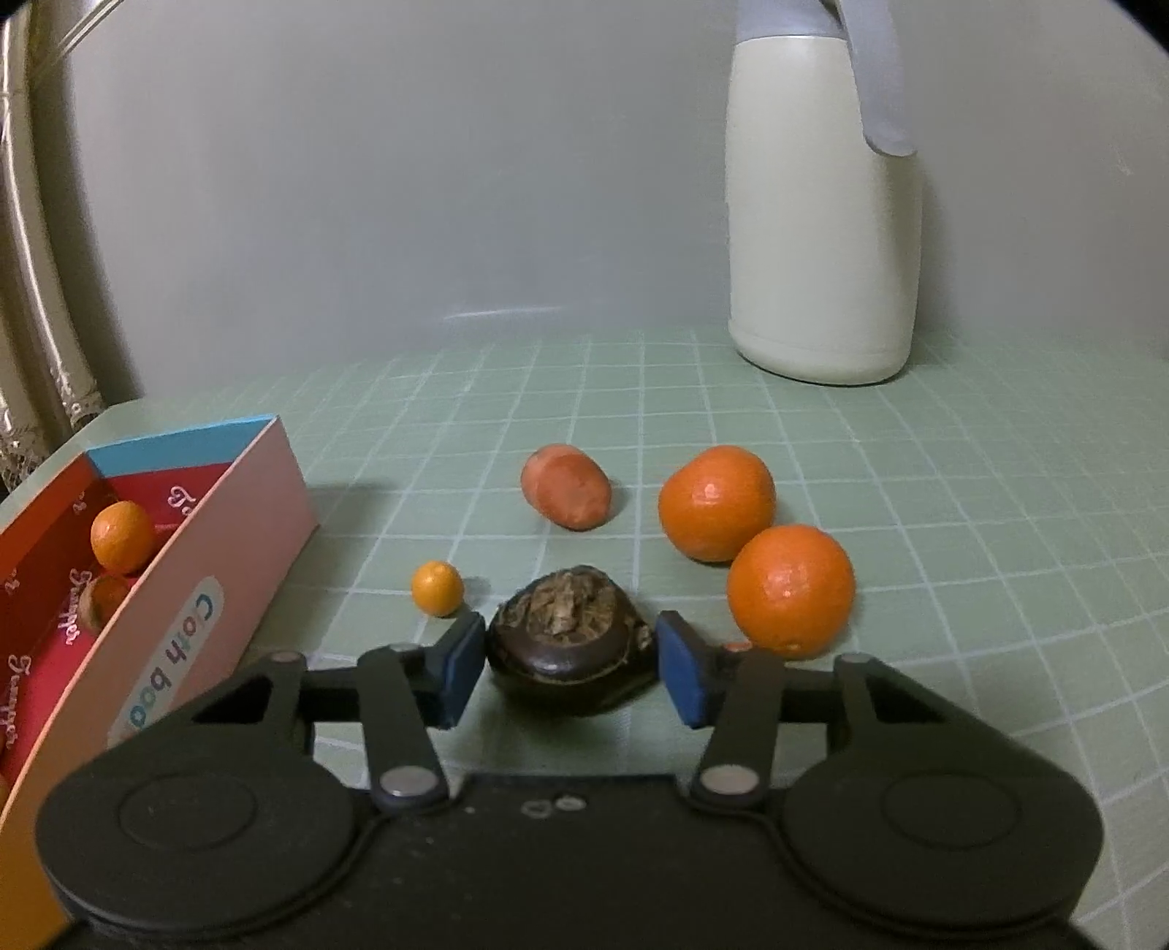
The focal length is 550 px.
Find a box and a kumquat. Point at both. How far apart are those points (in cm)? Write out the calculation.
Box: at (242, 512), depth ~ 18.2 cm
Kumquat: at (437, 587), depth ~ 17.8 cm
Offset in the image plane ~ 8.5 cm
Depth offset = 18.2 - 17.8 = 0.4 cm
Total distance = sqrt(offset in the image plane**2 + depth offset**2) = sqrt(8.5**2 + 0.4**2) = 8.5 cm
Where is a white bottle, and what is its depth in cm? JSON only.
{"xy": [823, 213], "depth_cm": 23.7}
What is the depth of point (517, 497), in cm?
24.1
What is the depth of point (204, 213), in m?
0.408
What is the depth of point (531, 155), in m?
0.360
